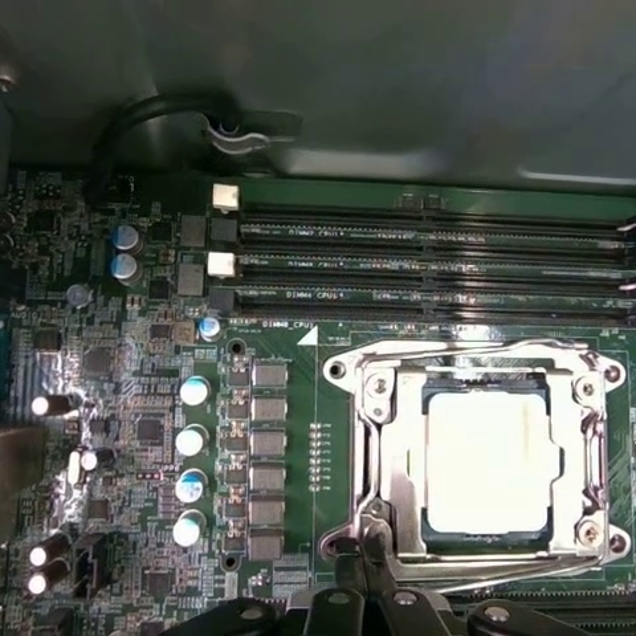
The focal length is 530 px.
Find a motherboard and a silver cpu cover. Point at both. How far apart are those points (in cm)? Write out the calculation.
Motherboard: pixel (266, 370), depth ≈ 16.2 cm
Silver cpu cover: pixel (478, 482), depth ≈ 16.2 cm
Difference in the image plane ≈ 7.4 cm
Depth difference = 16.2 - 16.2 = 0.0 cm
Straight-line distance = sqrt(difference in the image plane^2 + depth difference^2) = sqrt(7.4^2 + 0.0^2) = 7.4 cm
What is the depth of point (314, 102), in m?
0.14
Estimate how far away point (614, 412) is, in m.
0.18
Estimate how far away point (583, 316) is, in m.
0.18
